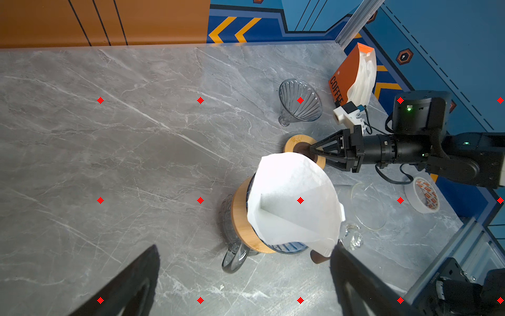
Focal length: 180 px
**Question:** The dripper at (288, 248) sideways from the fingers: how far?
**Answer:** 4.5 centimeters right.

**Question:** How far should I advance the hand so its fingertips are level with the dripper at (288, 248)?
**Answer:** Around 5.9 centimeters.

